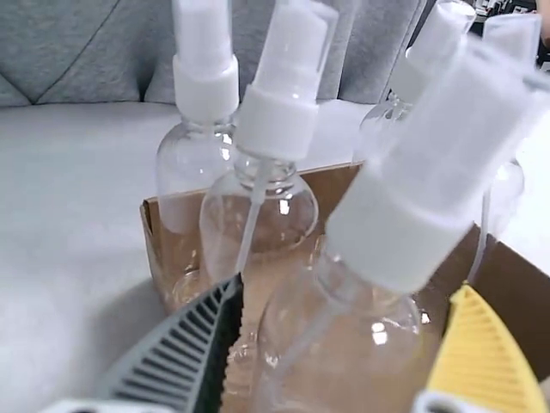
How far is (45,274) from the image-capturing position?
0.206 m

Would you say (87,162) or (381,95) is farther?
(381,95)

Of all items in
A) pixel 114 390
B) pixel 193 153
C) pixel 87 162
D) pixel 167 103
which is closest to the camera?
pixel 114 390

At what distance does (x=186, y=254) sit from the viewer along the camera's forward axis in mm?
191

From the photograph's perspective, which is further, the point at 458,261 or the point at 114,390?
the point at 458,261

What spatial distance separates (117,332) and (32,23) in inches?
7.93

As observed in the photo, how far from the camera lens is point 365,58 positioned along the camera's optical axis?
367mm

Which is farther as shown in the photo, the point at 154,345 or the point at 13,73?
the point at 13,73

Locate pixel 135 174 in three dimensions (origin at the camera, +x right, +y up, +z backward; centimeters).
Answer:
(-9.8, 2.3, -27.2)

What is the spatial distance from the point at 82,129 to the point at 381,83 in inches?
11.06

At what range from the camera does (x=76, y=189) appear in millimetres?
252

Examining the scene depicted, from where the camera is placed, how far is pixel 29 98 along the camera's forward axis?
11.88 inches

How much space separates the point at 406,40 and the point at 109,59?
259 mm

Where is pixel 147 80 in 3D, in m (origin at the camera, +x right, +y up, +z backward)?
(-0.105, 0.104, -0.318)

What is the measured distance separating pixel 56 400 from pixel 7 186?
150 millimetres

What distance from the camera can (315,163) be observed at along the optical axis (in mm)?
318

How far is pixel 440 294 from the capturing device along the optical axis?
219 mm

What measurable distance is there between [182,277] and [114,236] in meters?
0.063

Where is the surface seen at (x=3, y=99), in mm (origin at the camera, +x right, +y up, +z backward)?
(-205, 81, -291)

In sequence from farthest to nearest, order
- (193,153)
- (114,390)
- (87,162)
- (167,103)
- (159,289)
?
(167,103), (87,162), (159,289), (193,153), (114,390)

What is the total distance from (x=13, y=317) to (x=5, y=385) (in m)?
0.036

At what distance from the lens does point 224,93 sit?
12.9 cm

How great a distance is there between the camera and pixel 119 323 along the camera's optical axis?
0.191 m
